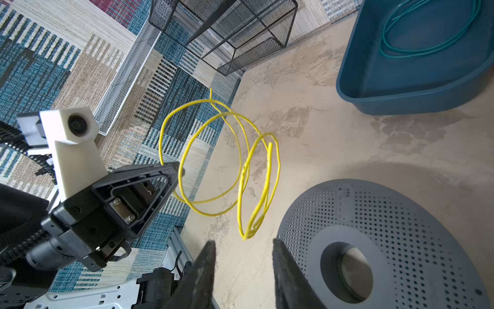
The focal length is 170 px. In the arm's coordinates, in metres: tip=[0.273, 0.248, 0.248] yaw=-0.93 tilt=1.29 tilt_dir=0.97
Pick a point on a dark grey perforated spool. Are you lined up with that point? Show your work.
Dark grey perforated spool: at (424, 273)
Going straight down, the gripper lands at: (379, 277)
Offset right in the picture ≈ 0.053 m
Offset up in the picture ≈ -0.003 m
Picture right, in the arm's axes = (cos(yaw), sin(yaw)) = (cos(-0.93), sin(-0.93)) = (0.598, -0.802)
Picture up, in the arm's axes = (-sin(yaw), cos(yaw)) = (0.802, 0.598)
Move = offset right × picture right + offset up × picture up = 0.053 × (0.598, -0.802) + (-0.003) × (0.802, 0.598) = (0.029, -0.044) m
Target = tip + move = (0.273, 0.248) + (0.029, -0.044) = (0.302, 0.204) m
Length of the move = √(0.029² + (-0.044)²) = 0.053 m
Lined up (within 0.02 m)? 0.053 ≥ 0.02, so no
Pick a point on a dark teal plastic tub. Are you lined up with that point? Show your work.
Dark teal plastic tub: at (421, 84)
Going straight down, the gripper lands at: (379, 277)
Offset right in the picture ≈ 0.153 m
Offset up in the picture ≈ 0.215 m
Picture right, in the arm's axes = (cos(yaw), sin(yaw)) = (cos(-0.93), sin(-0.93)) = (0.598, -0.802)
Picture up, in the arm's axes = (-sin(yaw), cos(yaw)) = (0.802, 0.598)
Move = offset right × picture right + offset up × picture up = 0.153 × (0.598, -0.802) + 0.215 × (0.802, 0.598) = (0.264, 0.006) m
Target = tip + move = (0.273, 0.248) + (0.264, 0.006) = (0.537, 0.254) m
Length of the move = √(0.264² + 0.006²) = 0.264 m
Lined up (within 0.02 m)? 0.264 ≥ 0.02, so no
